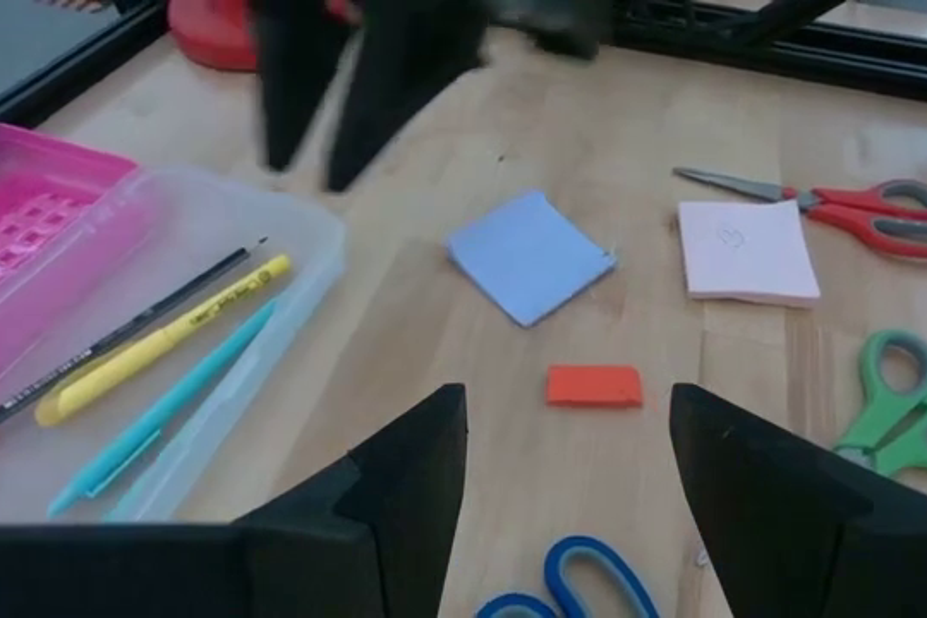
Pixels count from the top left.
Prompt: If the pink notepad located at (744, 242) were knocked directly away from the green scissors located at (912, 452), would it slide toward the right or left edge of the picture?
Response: left

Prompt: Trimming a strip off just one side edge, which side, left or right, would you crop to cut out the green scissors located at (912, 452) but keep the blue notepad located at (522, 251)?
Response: right

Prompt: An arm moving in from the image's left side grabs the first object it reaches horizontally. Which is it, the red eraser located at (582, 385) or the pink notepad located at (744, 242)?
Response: the red eraser

